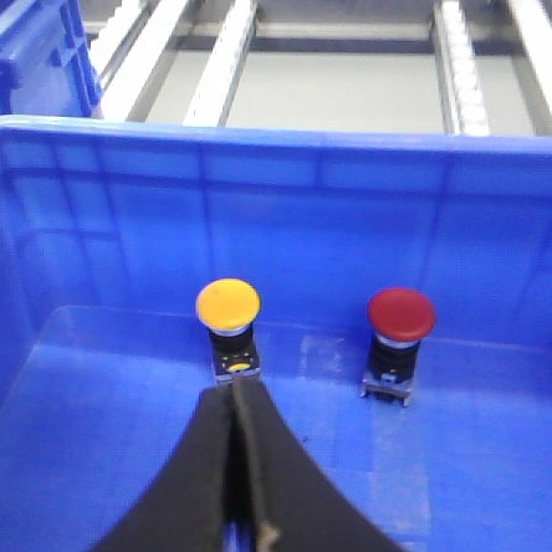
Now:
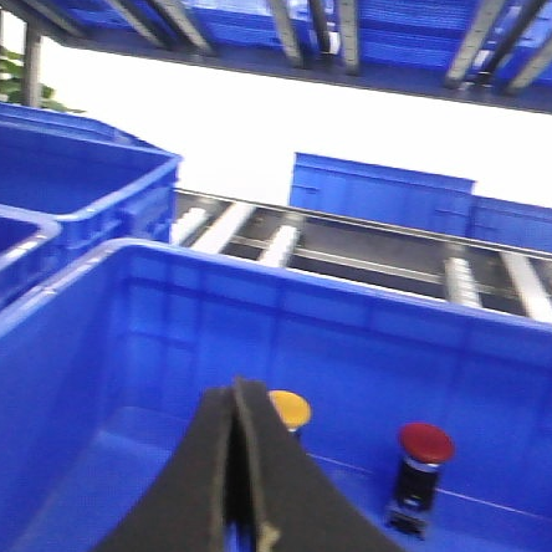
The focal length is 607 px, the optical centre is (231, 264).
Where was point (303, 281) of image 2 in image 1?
[227, 141]
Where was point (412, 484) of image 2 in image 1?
[388, 360]
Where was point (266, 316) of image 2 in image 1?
[190, 190]
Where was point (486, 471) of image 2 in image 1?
[478, 314]
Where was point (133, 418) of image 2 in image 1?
[73, 316]
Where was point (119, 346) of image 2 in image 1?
[29, 248]
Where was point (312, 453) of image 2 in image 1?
[280, 320]
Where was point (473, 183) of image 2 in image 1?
out of view
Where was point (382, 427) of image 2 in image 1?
[353, 286]
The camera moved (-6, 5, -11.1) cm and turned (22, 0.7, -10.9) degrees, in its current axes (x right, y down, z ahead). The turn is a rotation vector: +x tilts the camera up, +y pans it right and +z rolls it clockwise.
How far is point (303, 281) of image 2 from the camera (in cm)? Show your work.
Same point in image 1: (227, 141)
Lens distortion: small
Corrected for the turn = (227, 141) rotated by (-22, -0.7, 10.9) degrees = (220, 376)
Shift in y = 376 − 281 = 95 px
Pixels from centre = 376 − 264 = 112 px
Depth = (focal length × move down − pixels from centre × move ahead) / shift = (607 × 5 − 112 × (-11.1)) / 95 = (3035 − (-1243.2)) / 95 = 4278.2 / 95 = 45.0 cm
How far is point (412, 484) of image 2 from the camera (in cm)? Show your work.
Same point in image 1: (388, 360)
Lens distortion: small
Corrected for the turn = (388, 360) rotated by (-22, -0.7, 10.9) degrees = (356, 661)
Shift in y = 661 − 484 = 177 px
Pixels from centre = 661 − 264 = 397 px
Depth = (focal length × move down − pixels from centre × move ahead) / shift = (607 × 5 − 397 × (-11.1)) / 177 = (3035 − (-4406.7)) / 177 = 7441.7 / 177 = 42.0 cm
